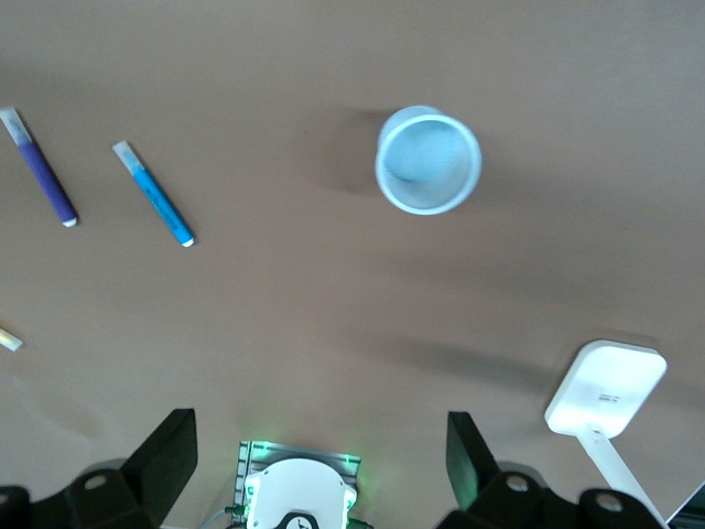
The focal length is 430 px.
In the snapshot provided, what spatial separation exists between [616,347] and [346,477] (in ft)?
1.521

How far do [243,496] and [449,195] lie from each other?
63.3 cm

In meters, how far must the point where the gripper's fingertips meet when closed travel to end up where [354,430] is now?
0.533

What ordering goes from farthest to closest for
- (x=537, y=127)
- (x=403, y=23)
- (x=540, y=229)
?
(x=540, y=229) → (x=537, y=127) → (x=403, y=23)

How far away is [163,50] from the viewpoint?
0.419 metres

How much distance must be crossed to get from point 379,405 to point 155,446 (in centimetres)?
54.4

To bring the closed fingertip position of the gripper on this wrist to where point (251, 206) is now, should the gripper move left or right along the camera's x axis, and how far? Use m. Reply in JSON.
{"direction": "left", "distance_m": 0.109}

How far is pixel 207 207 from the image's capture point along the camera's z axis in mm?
495

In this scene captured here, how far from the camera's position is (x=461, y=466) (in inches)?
5.05

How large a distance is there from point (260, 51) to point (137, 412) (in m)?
0.547

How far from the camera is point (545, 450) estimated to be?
2.222ft

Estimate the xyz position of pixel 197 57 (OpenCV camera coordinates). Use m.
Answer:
(-0.157, -0.208, 0.422)

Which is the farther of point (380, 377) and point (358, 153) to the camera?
point (380, 377)

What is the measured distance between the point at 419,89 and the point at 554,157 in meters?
0.168

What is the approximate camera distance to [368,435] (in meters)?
0.665

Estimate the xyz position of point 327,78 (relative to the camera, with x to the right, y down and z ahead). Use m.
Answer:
(-0.028, -0.190, 0.430)

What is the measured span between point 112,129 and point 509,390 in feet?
2.001

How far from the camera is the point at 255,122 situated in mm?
451

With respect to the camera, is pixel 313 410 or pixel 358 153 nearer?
pixel 358 153

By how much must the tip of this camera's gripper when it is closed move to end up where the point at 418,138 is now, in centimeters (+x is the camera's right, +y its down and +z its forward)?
(7.8, -19.6, 29.0)

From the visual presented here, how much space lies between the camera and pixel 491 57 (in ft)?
1.379

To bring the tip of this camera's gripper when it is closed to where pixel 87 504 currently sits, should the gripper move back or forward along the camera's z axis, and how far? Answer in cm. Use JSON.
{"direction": "back", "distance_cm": 6.6}

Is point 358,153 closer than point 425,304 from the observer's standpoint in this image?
Yes

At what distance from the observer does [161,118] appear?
44.9cm

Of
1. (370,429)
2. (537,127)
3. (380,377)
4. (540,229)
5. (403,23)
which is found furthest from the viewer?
(370,429)

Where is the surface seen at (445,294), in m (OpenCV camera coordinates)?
(0.116, 0.037, 0.547)

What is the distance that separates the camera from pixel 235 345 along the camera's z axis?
0.587 m
